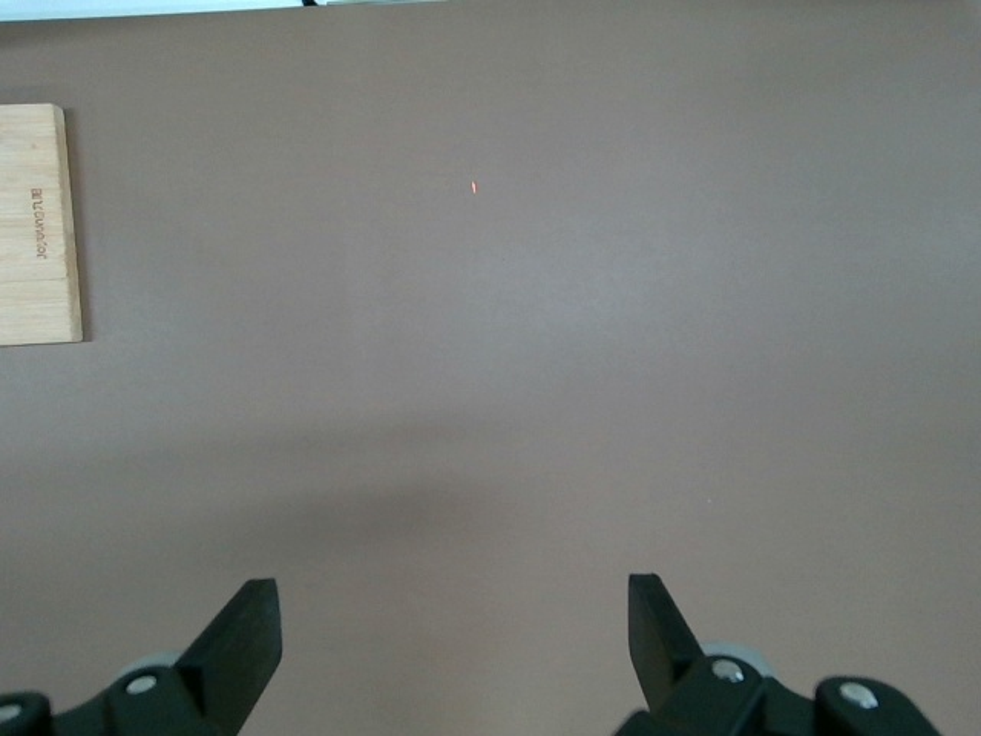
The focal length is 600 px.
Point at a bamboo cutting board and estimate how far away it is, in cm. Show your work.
Pixel: (39, 272)
Endpoints: (40, 105), (40, 342)
Size in pixels = 342 - 105 = 237 px
Actual size ≈ 23.6 cm
Distance from the camera = focal length * actual size / size in pixels = 600 * 23.6 / 237 = 59.7 cm
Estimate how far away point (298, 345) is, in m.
0.62
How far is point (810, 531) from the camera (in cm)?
63.5
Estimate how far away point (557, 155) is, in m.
0.61
